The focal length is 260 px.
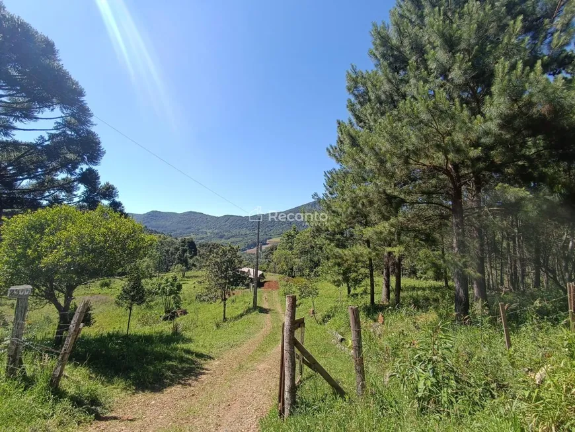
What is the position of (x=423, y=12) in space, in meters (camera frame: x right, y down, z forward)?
(4.52, -6.77, 8.68)

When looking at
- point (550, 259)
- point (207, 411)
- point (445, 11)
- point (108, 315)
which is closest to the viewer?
point (207, 411)

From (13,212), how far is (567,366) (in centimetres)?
3040

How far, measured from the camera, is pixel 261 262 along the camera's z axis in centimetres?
7394

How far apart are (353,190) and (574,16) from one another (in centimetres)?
692

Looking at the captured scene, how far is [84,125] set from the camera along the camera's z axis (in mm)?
20016

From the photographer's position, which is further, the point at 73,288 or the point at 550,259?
the point at 550,259

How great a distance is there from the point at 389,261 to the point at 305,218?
21.1 ft

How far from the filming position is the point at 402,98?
893 cm

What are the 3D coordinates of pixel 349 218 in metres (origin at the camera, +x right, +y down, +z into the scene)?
(2.55, 0.11, 10.64)

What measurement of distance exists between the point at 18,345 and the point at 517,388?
760 cm

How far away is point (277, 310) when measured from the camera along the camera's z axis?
67.0ft

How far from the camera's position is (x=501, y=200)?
6898mm

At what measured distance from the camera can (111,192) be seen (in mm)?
23344

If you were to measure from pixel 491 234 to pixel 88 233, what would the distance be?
13.9 m

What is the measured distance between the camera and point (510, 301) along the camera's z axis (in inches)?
344

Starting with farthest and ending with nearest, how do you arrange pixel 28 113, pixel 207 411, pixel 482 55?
pixel 28 113, pixel 482 55, pixel 207 411

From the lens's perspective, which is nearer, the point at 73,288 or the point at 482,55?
the point at 482,55

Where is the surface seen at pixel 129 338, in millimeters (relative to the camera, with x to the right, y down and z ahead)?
(-6067, 4706, 10039)

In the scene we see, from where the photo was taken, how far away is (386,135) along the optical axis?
22.2 ft

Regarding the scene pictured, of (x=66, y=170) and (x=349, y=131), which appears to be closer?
(x=349, y=131)

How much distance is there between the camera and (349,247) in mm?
12680

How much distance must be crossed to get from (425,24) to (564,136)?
551 cm
